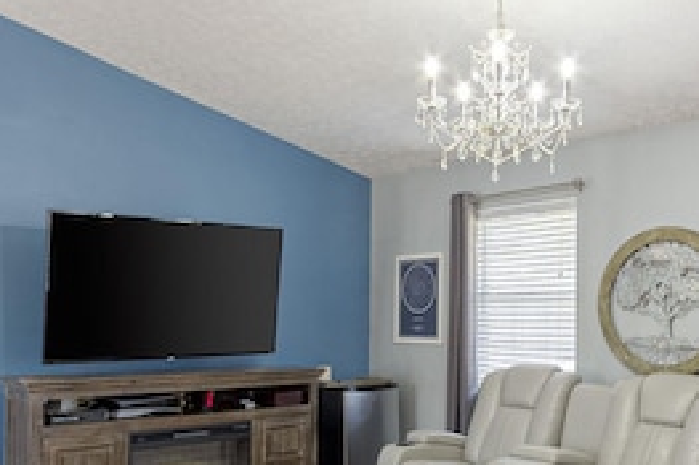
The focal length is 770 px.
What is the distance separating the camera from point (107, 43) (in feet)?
15.9

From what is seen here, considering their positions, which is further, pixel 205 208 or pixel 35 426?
pixel 205 208

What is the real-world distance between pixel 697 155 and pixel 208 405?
325 centimetres

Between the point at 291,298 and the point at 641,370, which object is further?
the point at 291,298

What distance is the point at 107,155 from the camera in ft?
16.6

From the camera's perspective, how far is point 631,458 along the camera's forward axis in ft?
12.4

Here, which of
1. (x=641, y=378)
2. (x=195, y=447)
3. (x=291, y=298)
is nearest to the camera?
(x=641, y=378)

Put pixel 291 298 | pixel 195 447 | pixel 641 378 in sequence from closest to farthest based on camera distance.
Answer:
pixel 641 378, pixel 195 447, pixel 291 298

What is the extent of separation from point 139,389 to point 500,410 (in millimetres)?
2094

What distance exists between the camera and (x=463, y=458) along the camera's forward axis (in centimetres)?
461

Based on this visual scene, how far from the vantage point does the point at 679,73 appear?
377 cm

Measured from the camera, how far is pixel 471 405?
5.22 m

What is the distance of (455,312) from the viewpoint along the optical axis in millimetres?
5383

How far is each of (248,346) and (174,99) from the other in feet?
5.55

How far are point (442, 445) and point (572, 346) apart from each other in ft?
3.52

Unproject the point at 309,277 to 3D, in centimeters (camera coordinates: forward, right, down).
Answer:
(593, -27, 37)

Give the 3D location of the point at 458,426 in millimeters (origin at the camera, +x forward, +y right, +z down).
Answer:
(5199, 772, 1358)

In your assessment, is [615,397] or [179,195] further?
[179,195]

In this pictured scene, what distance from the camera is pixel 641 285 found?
4.39 meters

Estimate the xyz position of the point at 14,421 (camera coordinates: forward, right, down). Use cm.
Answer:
(438, -177, 104)

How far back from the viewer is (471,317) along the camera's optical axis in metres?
5.32

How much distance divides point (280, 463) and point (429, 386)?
52.0 inches

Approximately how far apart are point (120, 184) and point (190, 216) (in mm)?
482
